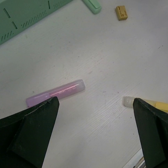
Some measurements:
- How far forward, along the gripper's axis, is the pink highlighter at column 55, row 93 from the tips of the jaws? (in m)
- 0.078 meters
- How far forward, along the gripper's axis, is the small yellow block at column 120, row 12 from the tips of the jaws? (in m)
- 0.272 meters
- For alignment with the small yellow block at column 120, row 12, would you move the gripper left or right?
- right
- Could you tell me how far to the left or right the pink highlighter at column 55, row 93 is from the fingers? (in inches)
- 3.3 inches left
